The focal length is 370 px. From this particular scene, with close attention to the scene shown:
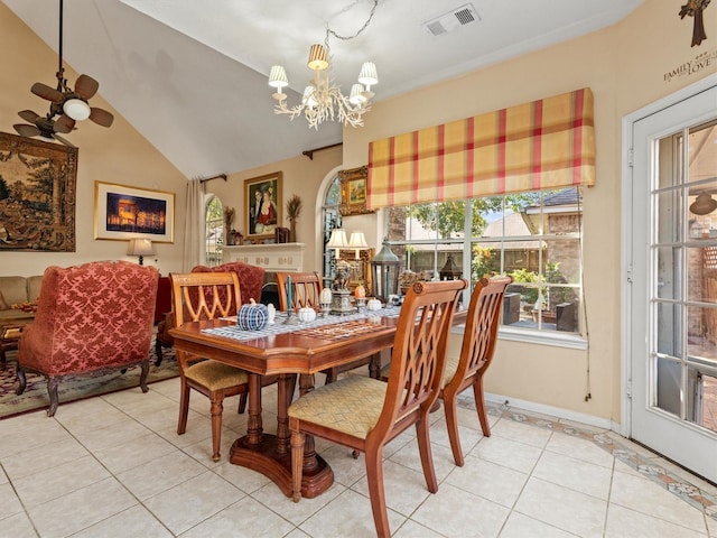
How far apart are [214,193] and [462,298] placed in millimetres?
5494

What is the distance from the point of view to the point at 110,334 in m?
2.92

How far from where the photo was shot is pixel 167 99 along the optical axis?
575 centimetres

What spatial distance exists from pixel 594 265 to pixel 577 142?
0.86m

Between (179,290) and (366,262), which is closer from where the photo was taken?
(179,290)

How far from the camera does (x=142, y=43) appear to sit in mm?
4910

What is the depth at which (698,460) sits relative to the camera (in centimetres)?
193

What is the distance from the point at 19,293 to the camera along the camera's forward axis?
5043 millimetres

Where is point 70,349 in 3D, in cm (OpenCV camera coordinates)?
(-212, 59, 272)

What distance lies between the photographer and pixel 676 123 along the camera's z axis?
6.85ft

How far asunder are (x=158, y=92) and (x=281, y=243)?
120 inches

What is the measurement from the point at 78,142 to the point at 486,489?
7.36 metres

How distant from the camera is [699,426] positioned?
6.40ft

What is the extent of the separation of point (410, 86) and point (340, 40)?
2.76 feet

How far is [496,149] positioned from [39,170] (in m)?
6.54

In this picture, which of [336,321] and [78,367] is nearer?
[336,321]

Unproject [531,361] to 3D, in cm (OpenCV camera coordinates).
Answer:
(133, 71, 284)

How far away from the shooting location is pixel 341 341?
1.61m

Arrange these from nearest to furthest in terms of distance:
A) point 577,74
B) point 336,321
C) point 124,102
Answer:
point 336,321
point 577,74
point 124,102

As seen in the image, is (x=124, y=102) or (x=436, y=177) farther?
(x=124, y=102)

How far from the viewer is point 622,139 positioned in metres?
2.43

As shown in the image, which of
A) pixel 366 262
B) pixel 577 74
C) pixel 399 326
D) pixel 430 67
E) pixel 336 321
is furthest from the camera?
pixel 366 262

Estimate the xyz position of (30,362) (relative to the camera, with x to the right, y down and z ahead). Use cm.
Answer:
(-249, 71, 281)
